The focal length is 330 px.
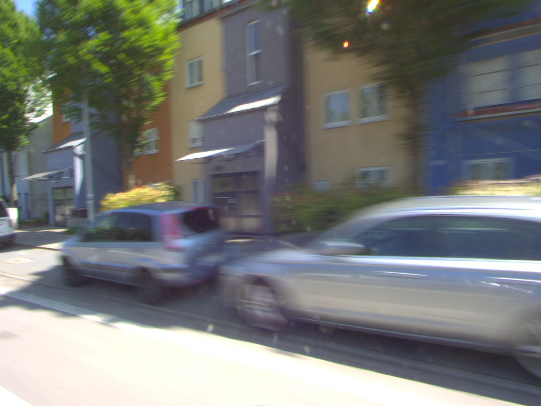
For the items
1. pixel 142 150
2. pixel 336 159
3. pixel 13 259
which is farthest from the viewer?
pixel 142 150

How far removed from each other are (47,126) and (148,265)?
2352 cm

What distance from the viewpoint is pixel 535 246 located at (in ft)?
9.46

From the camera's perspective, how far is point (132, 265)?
5293 mm

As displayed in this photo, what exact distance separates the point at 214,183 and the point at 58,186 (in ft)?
35.0

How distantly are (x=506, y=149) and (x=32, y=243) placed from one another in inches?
609

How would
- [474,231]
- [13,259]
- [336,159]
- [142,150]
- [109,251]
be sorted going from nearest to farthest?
1. [474,231]
2. [109,251]
3. [13,259]
4. [336,159]
5. [142,150]

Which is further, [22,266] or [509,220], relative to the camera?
[22,266]

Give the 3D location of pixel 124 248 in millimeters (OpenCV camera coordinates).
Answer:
(-2427, 720, 5428)

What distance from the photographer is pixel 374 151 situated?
11.3m

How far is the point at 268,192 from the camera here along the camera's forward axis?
1058 centimetres

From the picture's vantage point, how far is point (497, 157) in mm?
9636

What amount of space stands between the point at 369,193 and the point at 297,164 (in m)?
4.90

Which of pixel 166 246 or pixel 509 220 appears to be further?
pixel 166 246

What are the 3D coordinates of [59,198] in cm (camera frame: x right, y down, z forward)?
(-1157, -26, 1777)

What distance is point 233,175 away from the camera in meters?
11.4

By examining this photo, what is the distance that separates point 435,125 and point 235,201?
21.9ft

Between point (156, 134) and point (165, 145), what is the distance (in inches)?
37.7

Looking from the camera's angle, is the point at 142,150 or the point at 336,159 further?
the point at 142,150

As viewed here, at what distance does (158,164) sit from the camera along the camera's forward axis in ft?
55.4

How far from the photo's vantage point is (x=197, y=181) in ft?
51.5

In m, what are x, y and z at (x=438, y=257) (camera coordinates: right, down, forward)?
(1.58, 0.50, 3.17)

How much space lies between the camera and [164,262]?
16.3 feet
